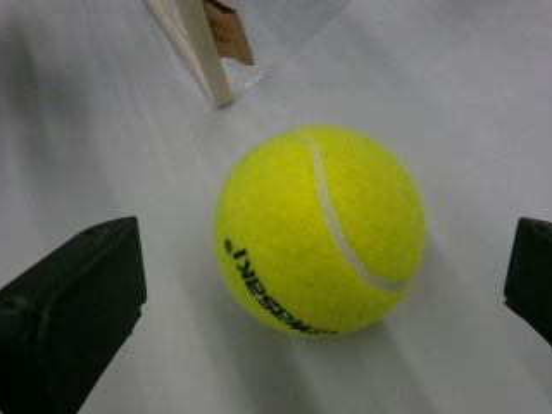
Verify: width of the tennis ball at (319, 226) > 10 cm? No.
